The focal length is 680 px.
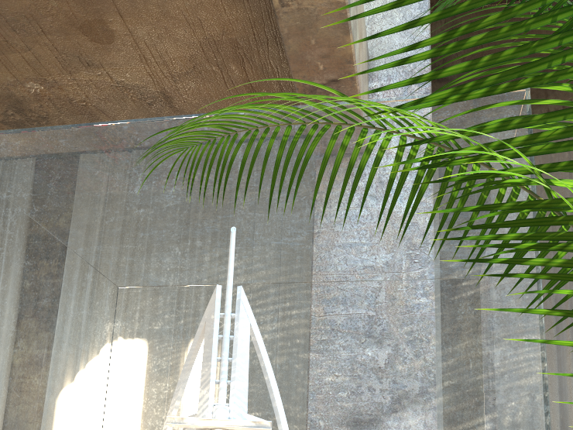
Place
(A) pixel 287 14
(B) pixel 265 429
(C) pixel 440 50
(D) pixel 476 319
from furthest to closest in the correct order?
(D) pixel 476 319 → (B) pixel 265 429 → (A) pixel 287 14 → (C) pixel 440 50

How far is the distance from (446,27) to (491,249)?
117 feet

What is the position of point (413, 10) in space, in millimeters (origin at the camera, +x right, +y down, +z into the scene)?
(823, -1311, 4787)

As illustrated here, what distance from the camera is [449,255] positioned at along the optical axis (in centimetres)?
5973

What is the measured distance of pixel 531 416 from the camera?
4955cm

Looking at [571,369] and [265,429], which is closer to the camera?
[571,369]

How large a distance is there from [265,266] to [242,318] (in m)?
28.6

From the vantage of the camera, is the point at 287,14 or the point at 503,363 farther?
the point at 503,363

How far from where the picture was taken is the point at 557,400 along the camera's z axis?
1141 cm

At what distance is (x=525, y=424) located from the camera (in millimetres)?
48004

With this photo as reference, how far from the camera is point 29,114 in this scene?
5.12m

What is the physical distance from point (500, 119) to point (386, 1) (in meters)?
4.64

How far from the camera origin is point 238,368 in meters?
36.5

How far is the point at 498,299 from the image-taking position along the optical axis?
157ft

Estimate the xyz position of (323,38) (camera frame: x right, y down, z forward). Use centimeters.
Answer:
(17, -83, 347)

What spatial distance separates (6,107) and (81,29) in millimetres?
1144

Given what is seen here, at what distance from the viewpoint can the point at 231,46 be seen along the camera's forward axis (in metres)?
4.39

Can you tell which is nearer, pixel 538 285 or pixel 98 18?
pixel 98 18

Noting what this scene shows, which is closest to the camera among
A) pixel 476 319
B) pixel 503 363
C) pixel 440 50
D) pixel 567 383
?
pixel 440 50

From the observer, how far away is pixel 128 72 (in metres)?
4.65

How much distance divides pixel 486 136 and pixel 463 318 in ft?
51.4

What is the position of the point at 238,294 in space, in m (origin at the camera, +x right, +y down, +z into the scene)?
(-2.61, 4.35, 37.15)

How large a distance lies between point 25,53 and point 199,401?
109ft
